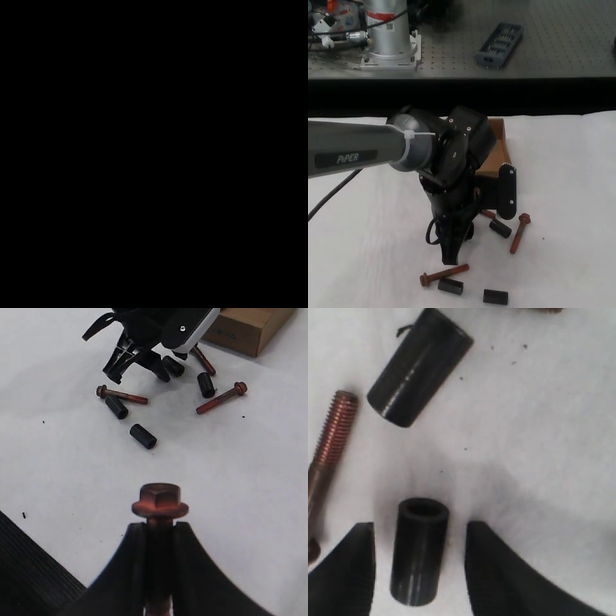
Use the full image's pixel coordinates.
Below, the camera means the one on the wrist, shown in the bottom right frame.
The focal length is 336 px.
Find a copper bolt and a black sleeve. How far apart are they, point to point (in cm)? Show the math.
Copper bolt: pixel (317, 489), depth ≈ 12.2 cm
Black sleeve: pixel (420, 551), depth ≈ 11.0 cm
Gap in the image plane ≈ 4.2 cm
Depth gap = 12.2 − 11.0 = 1.2 cm
Distance = √(gap in the image plane² + depth gap²) = √(4.2² + 1.2²) = 4.4 cm
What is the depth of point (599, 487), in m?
0.107
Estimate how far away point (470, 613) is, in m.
0.129
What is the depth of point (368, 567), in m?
0.106
